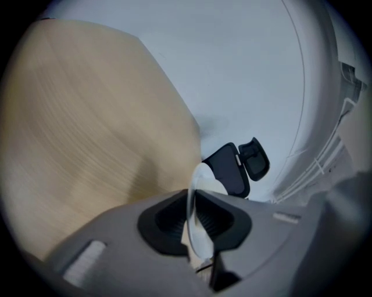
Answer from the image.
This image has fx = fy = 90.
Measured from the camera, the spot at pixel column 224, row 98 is 25 inches away.
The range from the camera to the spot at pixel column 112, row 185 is 5 inches.
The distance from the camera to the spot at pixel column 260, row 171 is 18 inches.
